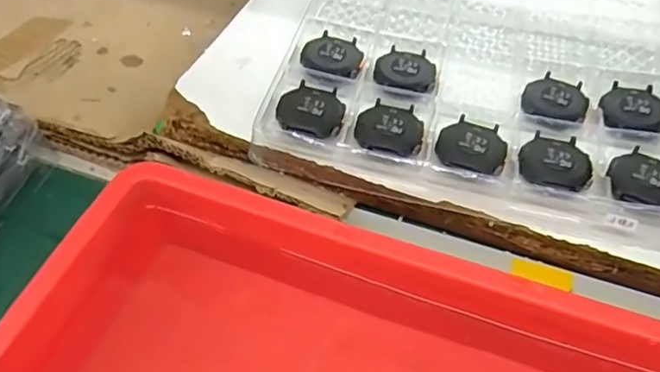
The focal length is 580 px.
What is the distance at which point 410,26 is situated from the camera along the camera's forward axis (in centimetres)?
52.0

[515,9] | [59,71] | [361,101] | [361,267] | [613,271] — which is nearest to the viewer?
[361,267]

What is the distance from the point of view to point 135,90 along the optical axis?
1.557 feet

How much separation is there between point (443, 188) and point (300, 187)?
9.7 centimetres

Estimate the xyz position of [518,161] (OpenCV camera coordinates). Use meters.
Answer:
(0.130, -0.017, 0.401)

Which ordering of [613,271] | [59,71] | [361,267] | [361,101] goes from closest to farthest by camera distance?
[361,267] < [613,271] < [361,101] < [59,71]

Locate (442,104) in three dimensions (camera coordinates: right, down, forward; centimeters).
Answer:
(8.4, -6.1, 43.5)

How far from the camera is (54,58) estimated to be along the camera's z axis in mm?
492

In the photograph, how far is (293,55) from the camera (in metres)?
0.459

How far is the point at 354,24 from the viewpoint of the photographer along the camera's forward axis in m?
0.502

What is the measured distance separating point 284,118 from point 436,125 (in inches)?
4.30

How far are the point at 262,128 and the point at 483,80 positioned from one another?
185mm

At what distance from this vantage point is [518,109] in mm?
436

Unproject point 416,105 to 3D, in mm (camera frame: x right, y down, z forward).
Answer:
(64, -59, 431)

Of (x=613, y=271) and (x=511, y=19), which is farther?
(x=511, y=19)

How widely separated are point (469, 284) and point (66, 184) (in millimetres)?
312

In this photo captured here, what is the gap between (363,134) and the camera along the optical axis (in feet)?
1.337

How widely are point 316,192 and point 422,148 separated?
3.13 inches

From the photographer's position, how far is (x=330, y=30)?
1.605 feet

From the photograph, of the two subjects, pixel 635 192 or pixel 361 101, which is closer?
pixel 635 192

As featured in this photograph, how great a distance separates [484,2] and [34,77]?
39.8 cm

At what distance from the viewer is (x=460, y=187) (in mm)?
384

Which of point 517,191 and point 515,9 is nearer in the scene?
point 517,191
